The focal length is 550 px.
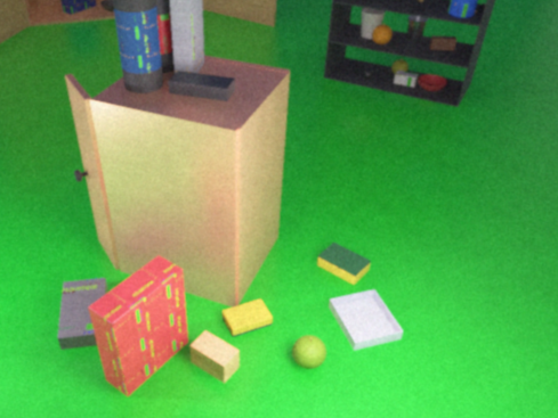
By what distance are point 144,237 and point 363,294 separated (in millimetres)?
505

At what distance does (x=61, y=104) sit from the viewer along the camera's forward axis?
6.461 feet

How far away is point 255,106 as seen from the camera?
40.80 inches

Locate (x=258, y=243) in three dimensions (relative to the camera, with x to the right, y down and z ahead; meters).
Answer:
(-0.047, 0.078, 1.264)

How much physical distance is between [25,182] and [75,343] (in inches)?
26.50

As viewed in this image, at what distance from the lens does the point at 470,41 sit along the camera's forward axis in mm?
2590

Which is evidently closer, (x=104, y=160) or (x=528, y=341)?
(x=104, y=160)

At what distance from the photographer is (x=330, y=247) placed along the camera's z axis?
1.359m

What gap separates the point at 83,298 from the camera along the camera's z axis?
3.828ft

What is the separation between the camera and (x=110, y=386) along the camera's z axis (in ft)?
3.398

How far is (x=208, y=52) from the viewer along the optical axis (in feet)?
7.853

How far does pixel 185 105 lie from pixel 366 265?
579 mm

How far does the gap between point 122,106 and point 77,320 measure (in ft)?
1.493

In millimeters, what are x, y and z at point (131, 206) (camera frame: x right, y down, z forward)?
(-312, -5, 1155)

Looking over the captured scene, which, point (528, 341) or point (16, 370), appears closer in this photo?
point (16, 370)

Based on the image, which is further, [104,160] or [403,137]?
[403,137]

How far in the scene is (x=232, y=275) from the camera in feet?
3.825
